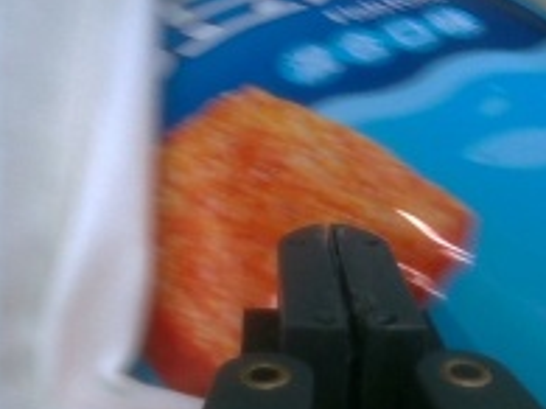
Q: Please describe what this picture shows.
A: The picture is a blurry close view of a black gripper in front of a glossy blue package with an orange-red printed area, with white material along the left side.
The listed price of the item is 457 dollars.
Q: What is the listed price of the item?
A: The listed price of the item is 457 dollars.
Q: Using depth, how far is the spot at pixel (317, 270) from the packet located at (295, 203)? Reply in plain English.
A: From the spot at pixel (317, 270) to the packet located at (295, 203) it is 4.5 cm.
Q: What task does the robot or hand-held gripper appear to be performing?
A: The gripper appears to be reaching towards or handling a printed package.
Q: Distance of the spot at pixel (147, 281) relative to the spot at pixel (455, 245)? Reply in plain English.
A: The distance separating the spot at pixel (455, 245) and the spot at pixel (147, 281) is roughly 7.0 cm.
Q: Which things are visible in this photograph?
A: Blue and orange printed package, white material, black gripper
